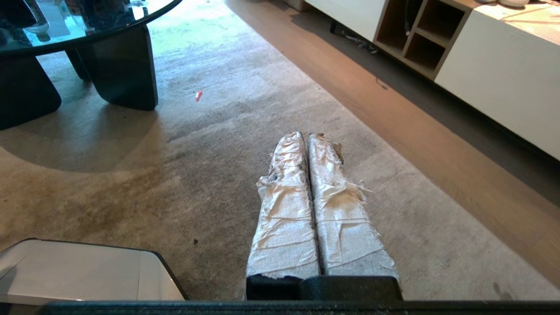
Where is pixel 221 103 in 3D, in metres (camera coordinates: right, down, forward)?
(-0.252, -0.230, 1.155)

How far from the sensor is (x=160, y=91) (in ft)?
3.85

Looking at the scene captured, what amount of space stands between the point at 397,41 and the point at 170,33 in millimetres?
1168

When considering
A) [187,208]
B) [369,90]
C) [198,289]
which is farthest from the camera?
[369,90]

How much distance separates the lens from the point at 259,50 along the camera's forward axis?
1.46 m

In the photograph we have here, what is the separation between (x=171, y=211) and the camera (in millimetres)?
817

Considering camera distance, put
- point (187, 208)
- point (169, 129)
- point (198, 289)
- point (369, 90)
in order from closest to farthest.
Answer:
point (198, 289) < point (187, 208) < point (169, 129) < point (369, 90)

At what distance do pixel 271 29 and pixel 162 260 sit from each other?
1.47 m

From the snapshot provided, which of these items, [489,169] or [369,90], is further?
[369,90]

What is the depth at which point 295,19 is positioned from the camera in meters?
1.75

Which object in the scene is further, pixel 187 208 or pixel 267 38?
pixel 267 38

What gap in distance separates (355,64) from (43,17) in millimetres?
1239

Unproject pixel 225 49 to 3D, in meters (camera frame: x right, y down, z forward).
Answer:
(-0.293, -0.563, 1.443)

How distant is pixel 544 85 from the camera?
2.924ft

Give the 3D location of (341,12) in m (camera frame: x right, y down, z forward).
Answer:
(0.310, -0.774, 1.484)

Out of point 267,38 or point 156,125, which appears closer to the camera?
point 156,125

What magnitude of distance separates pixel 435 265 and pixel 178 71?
1240 mm

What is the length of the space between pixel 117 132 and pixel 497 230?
1.30 meters

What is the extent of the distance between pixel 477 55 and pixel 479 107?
19.8cm

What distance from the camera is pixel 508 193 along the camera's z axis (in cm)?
97.5

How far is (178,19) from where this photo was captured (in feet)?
5.33

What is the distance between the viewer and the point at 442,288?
0.74 m

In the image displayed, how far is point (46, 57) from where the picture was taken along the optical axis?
1252 millimetres
